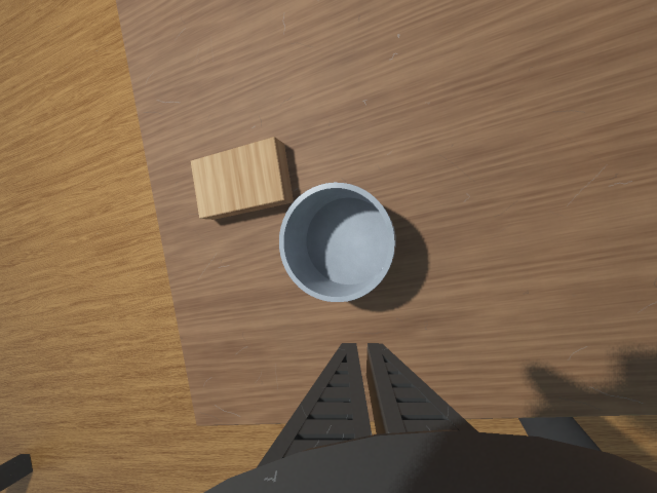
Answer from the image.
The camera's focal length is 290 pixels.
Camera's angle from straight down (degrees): 17
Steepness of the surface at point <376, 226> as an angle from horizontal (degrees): 0
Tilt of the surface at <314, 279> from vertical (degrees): 2
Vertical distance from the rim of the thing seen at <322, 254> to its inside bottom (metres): 0.05
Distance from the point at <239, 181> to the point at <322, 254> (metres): 0.12
